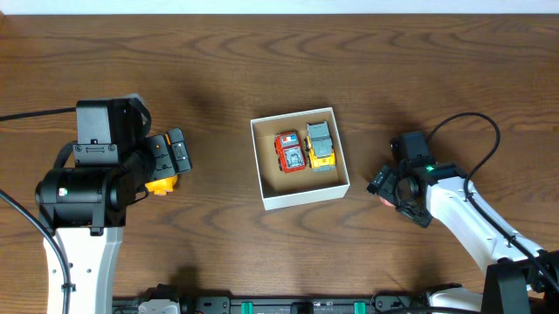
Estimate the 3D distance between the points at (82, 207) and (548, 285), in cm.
52.8
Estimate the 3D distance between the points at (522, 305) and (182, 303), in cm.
51.8
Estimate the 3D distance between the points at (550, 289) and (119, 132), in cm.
53.8
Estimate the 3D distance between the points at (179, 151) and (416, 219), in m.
0.48
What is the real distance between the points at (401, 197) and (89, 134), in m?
0.54
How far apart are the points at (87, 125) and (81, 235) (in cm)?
12.6
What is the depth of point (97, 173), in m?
0.41
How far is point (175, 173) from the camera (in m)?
0.59
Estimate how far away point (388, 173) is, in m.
0.83
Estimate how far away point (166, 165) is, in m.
0.58
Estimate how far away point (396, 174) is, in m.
0.81
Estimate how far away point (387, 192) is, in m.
0.80
